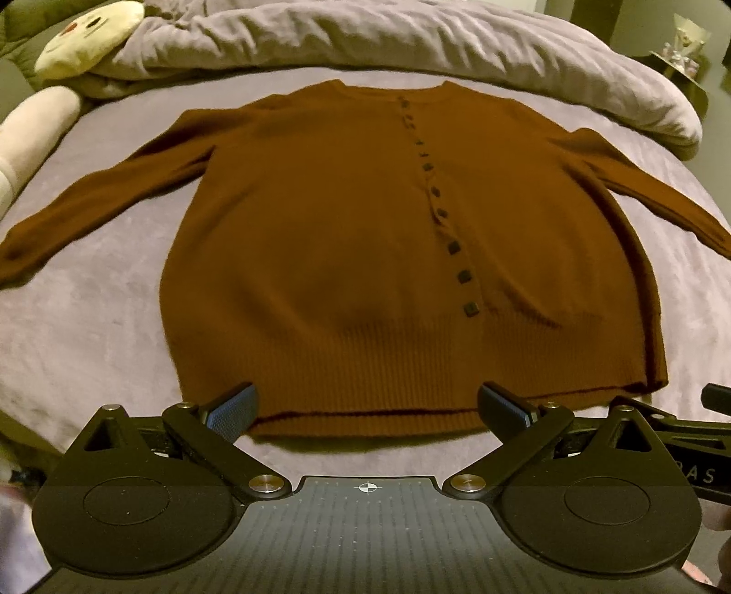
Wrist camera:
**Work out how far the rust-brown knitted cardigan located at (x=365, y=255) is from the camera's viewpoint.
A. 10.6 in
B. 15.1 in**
A

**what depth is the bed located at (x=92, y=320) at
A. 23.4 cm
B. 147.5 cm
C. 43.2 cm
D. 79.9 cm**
A

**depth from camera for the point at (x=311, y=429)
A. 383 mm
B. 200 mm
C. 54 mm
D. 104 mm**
B

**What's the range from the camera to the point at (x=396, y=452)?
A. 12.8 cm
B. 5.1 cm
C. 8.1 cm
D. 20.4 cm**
D

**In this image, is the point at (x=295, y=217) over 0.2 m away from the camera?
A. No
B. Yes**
B

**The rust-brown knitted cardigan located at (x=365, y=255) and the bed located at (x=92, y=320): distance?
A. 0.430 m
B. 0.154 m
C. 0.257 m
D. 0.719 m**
C

